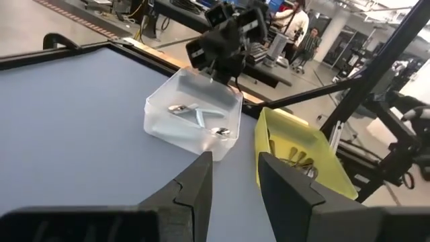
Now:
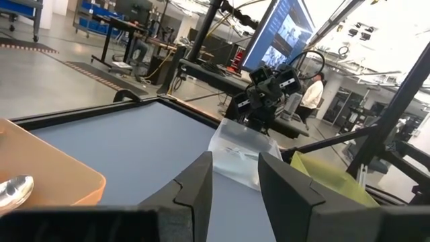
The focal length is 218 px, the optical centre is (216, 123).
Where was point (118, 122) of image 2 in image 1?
[38, 77]
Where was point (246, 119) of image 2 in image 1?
[213, 70]
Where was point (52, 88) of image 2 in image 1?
[17, 28]
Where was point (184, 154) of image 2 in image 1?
[120, 116]
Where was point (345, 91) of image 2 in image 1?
[349, 30]
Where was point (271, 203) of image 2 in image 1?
on the gripper
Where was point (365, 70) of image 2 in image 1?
[374, 5]
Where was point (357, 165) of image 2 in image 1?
[333, 122]
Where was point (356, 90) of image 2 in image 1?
[361, 29]
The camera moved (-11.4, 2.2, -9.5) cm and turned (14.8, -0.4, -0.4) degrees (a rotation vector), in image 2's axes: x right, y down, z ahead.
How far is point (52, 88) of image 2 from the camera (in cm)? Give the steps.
Same point in image 1: (17, 28)
Lens distortion: small
Without the rotation = (17, 28) rotated by (-14.8, 0.4, 0.4) degrees = (35, 89)
Shift in x = 35 - 52 = -17 px
Pixels from centre = 35 - 216 = -181 px
Depth = (focal length × move right - pixels from centre × move ahead) / shift = (218 × (-11.4) - (-181) × (-9.5)) / (-17) = (-2485.2 - 1719.5) / (-17) = -4204.7 / (-17) = 247.3 cm
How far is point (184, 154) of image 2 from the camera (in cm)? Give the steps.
Same point in image 1: (120, 116)
Lens distortion: small
Without the rotation = (120, 116) rotated by (-14.8, 0.4, 0.4) degrees = (119, 172)
Shift in x = 119 - 184 = -65 px
Pixels from centre = 119 - 216 = -97 px
Depth = (focal length × move right - pixels from centre × move ahead) / shift = (218 × (-11.4) - (-97) × (-9.5)) / (-65) = (-2485.2 - 921.5) / (-65) = -3406.7 / (-65) = 52.4 cm
